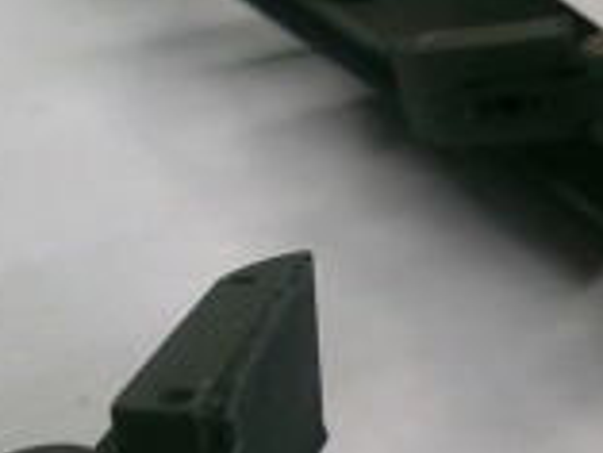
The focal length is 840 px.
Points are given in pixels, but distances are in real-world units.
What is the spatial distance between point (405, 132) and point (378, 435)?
0.281 feet

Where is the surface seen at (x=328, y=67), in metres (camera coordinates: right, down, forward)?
(0.008, -0.042, 0.227)

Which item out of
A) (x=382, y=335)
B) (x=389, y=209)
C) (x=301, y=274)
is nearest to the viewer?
(x=301, y=274)

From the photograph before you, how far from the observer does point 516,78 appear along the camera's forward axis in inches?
6.51

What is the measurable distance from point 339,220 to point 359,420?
50mm

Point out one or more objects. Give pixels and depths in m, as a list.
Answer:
- case [435, 1]: 0.212 m

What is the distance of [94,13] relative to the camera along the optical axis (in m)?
0.213

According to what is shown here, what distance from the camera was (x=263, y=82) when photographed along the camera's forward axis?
0.217 m

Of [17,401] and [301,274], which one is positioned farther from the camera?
[17,401]

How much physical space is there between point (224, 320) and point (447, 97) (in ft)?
0.321

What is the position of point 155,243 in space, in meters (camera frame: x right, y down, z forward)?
(-0.029, 0.004, 0.183)

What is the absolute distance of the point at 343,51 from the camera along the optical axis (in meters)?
0.190

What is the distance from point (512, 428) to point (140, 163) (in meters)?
0.101

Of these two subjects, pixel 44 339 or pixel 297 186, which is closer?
pixel 44 339

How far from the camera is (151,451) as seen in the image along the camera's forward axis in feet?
0.245

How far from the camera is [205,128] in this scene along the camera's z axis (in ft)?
0.669

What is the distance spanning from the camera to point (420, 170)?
0.714 ft

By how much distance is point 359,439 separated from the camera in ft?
0.563
